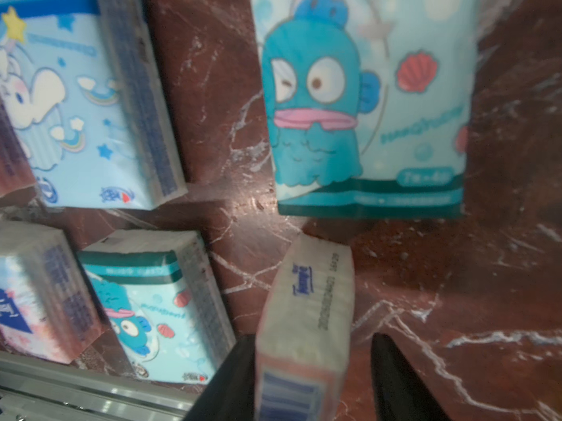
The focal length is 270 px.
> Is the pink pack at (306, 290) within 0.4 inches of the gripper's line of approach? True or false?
False
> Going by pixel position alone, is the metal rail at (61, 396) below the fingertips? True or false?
True
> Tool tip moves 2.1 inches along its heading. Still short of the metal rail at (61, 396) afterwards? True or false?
True
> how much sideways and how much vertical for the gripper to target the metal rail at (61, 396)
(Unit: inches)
Left by 9.2 inches; down by 7.0 inches
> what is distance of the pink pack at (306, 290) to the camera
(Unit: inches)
About 3.4 inches
